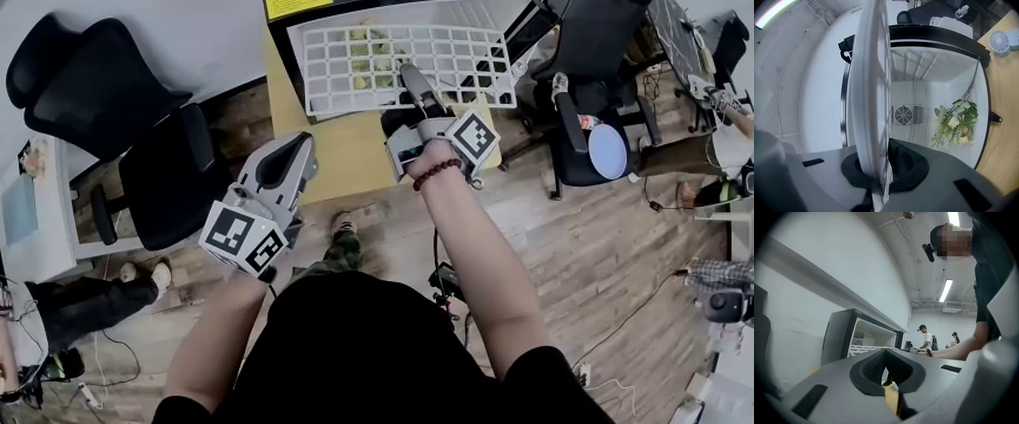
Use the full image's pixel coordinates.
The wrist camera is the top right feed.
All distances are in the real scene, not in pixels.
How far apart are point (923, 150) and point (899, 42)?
9.08 inches

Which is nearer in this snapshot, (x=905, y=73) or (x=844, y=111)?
(x=844, y=111)

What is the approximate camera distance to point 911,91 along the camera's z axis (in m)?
0.332

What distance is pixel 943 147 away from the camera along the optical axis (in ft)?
0.681

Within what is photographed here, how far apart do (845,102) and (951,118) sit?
1.164 feet

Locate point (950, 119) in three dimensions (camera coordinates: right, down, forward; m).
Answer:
(0.237, 0.049, 0.201)

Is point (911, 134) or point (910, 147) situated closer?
point (910, 147)

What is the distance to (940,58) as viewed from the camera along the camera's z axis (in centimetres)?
15.3

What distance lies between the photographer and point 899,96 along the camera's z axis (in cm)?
33.8

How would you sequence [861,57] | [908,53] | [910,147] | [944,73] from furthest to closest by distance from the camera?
[944,73], [908,53], [910,147], [861,57]

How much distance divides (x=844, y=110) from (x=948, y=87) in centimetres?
48.1

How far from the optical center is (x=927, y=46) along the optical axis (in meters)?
0.134

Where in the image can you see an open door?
[867, 91]

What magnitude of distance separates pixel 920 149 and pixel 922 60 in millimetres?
233

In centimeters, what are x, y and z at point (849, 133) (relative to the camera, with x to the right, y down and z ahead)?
(-10.1, 7.6, 17.2)

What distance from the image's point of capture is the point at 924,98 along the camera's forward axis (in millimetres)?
325

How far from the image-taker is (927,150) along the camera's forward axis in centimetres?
6.8
